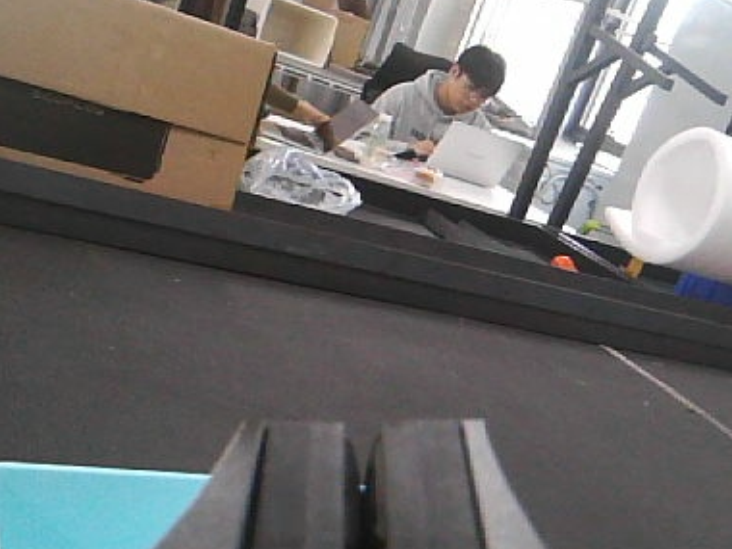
i need the depth for the cardboard box located at 58,41
Use inches. 42.4
Farther one, the surface at 634,484 or the bin located at 58,546? surface at 634,484
Give me the depth of the surface at 49,470. Use inches. 19.0
Say how far the surface at 51,4 is from the bin located at 58,546. Use inches. 29.6
Depth check: which is nearer the camera, the surface at 203,249 or the surface at 187,496? surface at 187,496
At what distance from the camera does the surface at 314,255 appear in inches? 50.2
what is distance of the surface at 51,4 to the camera
Use inches. 42.0
